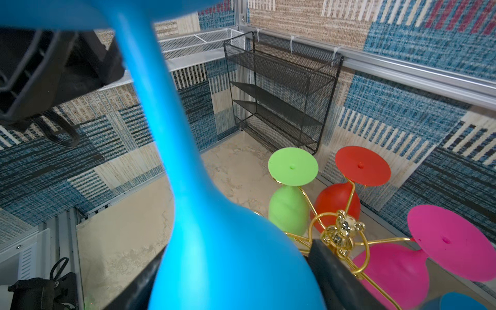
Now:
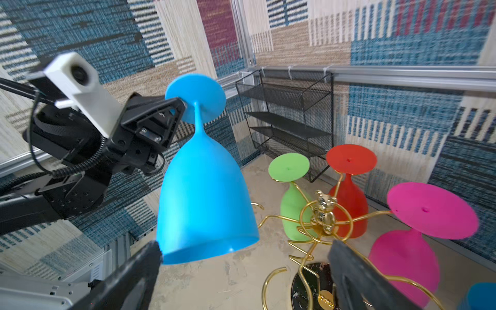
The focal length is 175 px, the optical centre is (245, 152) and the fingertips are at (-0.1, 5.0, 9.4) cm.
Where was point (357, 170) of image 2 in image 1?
[370, 180]
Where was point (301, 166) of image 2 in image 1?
[307, 167]
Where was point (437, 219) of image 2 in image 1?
[458, 253]
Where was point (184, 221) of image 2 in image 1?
out of view
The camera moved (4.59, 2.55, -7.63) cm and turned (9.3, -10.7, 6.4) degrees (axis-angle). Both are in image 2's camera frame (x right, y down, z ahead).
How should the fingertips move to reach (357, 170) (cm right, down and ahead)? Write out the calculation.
Match in image 1: (370, 180)
Lens distortion: small
With the camera's turn undone = (370, 180) rotated by (-9.3, 10.7, -6.4) degrees = (439, 199)
Disparity in x = 439 − 357 = 82 px
Pixels from centre = 439 − 245 = 194 px
Depth = (focal length × move right − pixels from centre × move ahead) / disparity = (175 × 4.59 − 194 × (-7.63)) / 82 = (803.25 − (-1480.22)) / 82 = 2283.47 / 82 = 27.8 cm
Right of the camera ≈ 17.9 cm
Down from the camera ≈ 2.6 cm
Offset = (right, down, depth) − fingertips = (17.9, 2.6, 27.8) − (-0.1, 5.0, 9.4) = (18.0, -2.4, 18.4) cm
Is that point where the fingertips would close? no
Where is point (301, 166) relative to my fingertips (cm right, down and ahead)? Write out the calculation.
Match in image 1: (307, 167)
Lens distortion: small
With the camera's turn undone = (307, 167) rotated by (-9.3, 10.7, -6.4) degrees = (352, 189)
Disparity in x = 352 − 301 = 51 px
Pixels from centre = 352 − 245 = 107 px
Depth = (focal length × move right − pixels from centre × move ahead) / disparity = (175 × 4.59 − 107 × (-7.63)) / 51 = (803.25 − (-816.41)) / 51 = 1619.66 / 51 = 31.8 cm
Right of the camera ≈ 10.3 cm
Down from the camera ≈ 2.3 cm
Offset = (right, down, depth) − fingertips = (10.3, 2.3, 31.8) − (-0.1, 5.0, 9.4) = (10.4, -2.7, 22.4) cm
Is that point where the fingertips would close? no
